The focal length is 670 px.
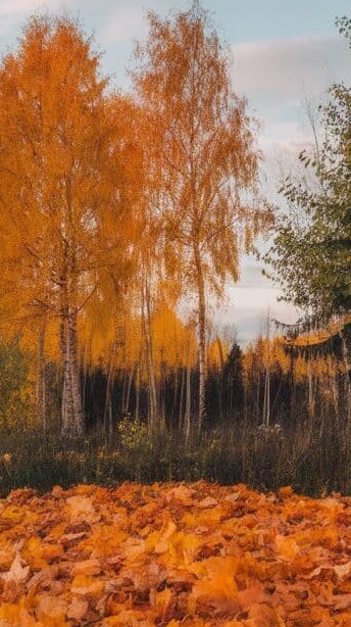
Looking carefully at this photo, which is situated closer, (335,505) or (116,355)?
(335,505)

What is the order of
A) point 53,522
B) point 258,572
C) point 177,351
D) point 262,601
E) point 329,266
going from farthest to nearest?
point 177,351, point 329,266, point 53,522, point 258,572, point 262,601

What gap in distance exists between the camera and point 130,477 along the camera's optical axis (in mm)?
6987

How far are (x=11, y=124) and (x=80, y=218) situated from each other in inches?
101

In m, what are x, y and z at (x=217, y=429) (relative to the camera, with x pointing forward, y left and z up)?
(8.66, -0.55, -1.50)

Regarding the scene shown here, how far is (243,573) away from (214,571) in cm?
22

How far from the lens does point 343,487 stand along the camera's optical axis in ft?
20.9

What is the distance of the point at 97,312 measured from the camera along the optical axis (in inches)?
601

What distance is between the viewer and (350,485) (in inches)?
252

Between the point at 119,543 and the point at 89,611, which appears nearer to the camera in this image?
the point at 89,611

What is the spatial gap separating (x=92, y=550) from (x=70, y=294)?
38.1 ft

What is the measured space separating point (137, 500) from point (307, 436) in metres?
2.85

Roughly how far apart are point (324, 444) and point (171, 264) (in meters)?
9.23

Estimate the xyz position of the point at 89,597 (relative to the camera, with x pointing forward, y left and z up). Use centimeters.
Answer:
(257, 34, -111)

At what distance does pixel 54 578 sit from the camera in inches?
118

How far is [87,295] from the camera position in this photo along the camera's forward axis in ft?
50.1

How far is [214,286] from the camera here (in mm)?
16304

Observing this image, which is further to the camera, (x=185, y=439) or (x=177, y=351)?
(x=177, y=351)

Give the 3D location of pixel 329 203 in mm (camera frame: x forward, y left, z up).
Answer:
(13717, -3092, 2202)

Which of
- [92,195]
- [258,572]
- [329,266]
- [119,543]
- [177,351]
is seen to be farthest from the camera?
[177,351]

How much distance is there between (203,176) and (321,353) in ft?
17.3

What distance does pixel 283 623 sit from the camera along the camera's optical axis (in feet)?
7.11

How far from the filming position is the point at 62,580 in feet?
9.74
